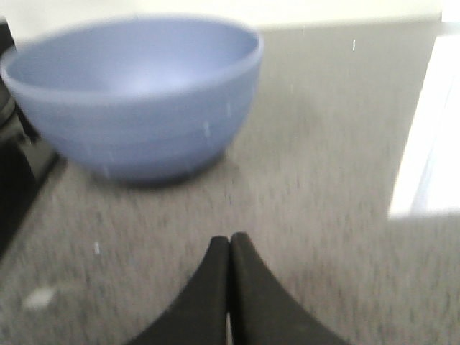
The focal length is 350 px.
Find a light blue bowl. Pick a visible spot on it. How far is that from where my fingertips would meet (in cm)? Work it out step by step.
Where the fingertips would meet: at (234, 260), depth ≈ 11.7 cm
Light blue bowl: at (142, 98), depth ≈ 15.5 cm
Ahead = object depth - fingertip depth = 15.5 - 11.7 = 3.8 cm
Right of the fingertips ≈ -4.0 cm
Down from the fingertips ≈ -6.1 cm
Straight-line distance = √(ahead² + right² + down²) = √(3.8² + (-4.0)² + (-6.1)²) = 8.2 cm
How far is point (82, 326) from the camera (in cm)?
14.8
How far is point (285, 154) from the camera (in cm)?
25.1
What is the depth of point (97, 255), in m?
0.180
